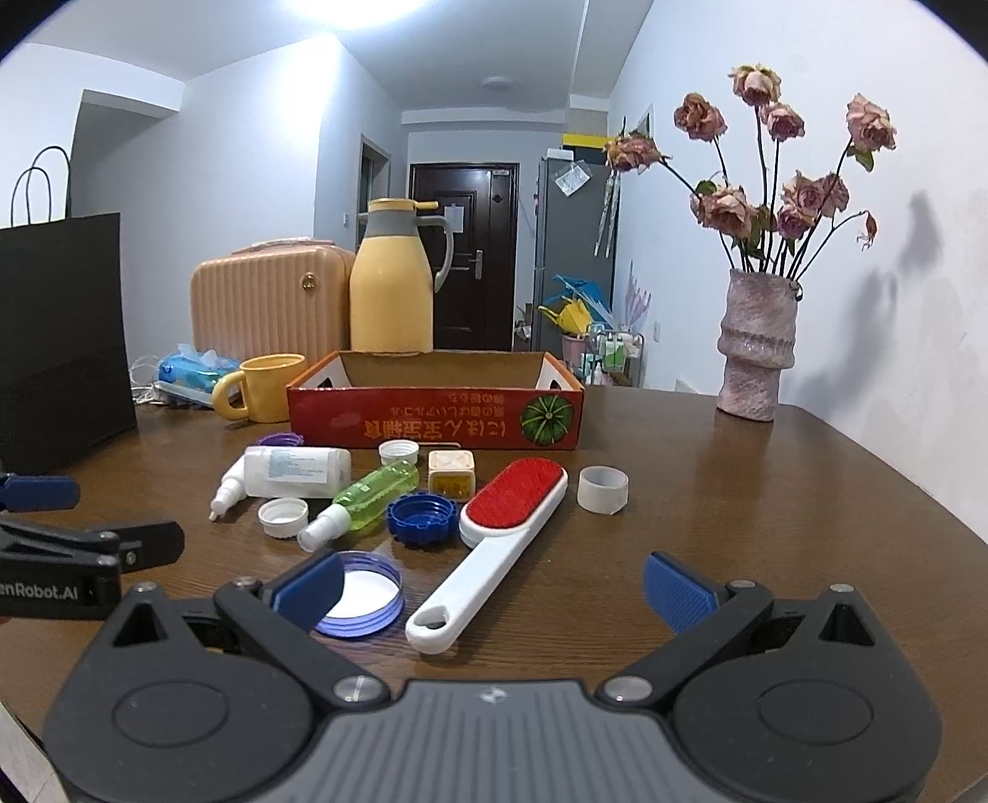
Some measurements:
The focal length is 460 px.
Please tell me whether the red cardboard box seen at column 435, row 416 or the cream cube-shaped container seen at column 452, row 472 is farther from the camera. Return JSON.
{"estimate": "red cardboard box"}
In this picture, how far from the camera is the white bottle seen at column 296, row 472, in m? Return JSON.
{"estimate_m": 0.35}
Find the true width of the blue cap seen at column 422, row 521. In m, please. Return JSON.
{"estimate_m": 0.05}
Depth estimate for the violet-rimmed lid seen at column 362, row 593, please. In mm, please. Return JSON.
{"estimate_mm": 278}
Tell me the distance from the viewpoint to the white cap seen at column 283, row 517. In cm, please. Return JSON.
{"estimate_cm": 34}
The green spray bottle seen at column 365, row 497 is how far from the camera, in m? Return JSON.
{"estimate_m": 0.35}
